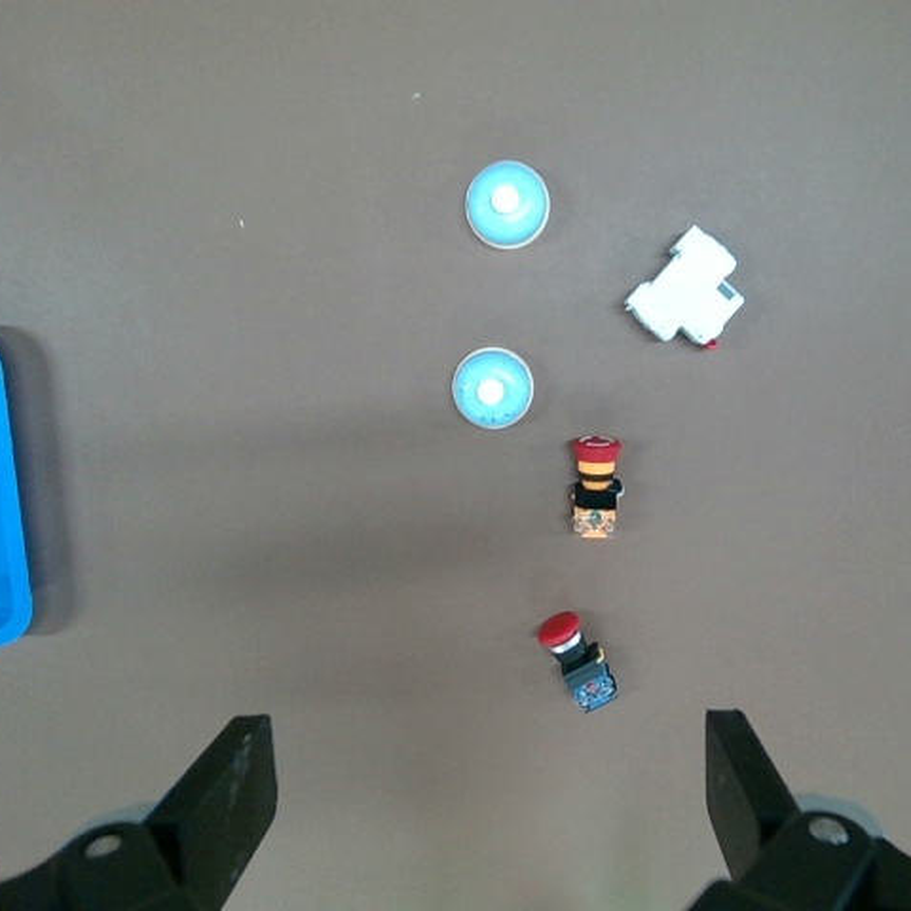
Sideways and up-down adjustment to point the claw at the white circuit breaker at (686, 289) in centimeters? A rough figure will do. Positive means left and down.
-12, -14
By how much should the gripper move forward to bring its tips level with the white circuit breaker at (686, 289) in centimeters? A rough figure will do.
39
